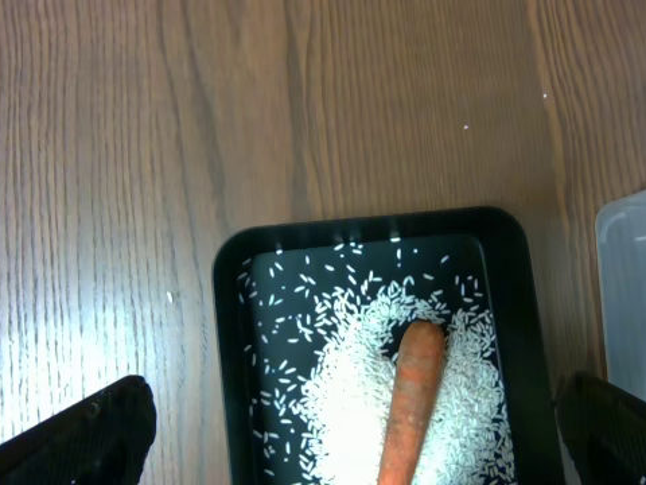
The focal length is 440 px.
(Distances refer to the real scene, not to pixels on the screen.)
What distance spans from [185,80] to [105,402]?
0.255m

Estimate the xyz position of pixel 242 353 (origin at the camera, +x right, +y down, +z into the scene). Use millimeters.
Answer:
(-48, 67, 269)

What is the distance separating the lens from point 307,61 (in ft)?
1.000

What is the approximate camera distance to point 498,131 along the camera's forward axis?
1.031 feet

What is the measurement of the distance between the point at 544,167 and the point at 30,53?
35.6 cm

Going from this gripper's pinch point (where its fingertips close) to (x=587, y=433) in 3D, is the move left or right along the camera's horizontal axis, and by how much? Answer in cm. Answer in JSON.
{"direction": "right", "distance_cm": 4.3}

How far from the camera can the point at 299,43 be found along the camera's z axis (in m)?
0.306

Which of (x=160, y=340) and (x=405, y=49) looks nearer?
(x=160, y=340)

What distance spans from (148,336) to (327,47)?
225 mm

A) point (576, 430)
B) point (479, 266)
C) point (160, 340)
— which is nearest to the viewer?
point (576, 430)

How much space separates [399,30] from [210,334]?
249 millimetres

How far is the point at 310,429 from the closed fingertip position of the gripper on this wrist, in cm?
19.4

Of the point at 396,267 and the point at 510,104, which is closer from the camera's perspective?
the point at 396,267

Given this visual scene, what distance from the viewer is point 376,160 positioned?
301 mm

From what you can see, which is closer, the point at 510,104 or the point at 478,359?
the point at 478,359

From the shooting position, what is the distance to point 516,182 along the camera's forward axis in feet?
1.018

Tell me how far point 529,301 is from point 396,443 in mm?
118

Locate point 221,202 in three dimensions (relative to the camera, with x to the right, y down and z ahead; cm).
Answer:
(-6.5, -2.5, 28.6)

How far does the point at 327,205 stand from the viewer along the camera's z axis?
293 mm

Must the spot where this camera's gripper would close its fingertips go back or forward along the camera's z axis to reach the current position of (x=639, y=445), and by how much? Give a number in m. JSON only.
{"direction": "back", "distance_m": 0.032}

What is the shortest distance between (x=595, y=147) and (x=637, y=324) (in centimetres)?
13.7

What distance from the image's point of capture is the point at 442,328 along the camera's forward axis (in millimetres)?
287

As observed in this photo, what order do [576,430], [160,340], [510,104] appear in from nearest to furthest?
[576,430], [160,340], [510,104]

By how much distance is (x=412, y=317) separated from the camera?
0.285 m

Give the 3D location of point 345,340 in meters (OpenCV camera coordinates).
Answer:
(0.015, 0.062, 0.279)

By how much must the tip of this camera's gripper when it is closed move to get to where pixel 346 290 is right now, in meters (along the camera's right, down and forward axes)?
(0.010, -0.003, 0.189)

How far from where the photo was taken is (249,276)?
0.916ft
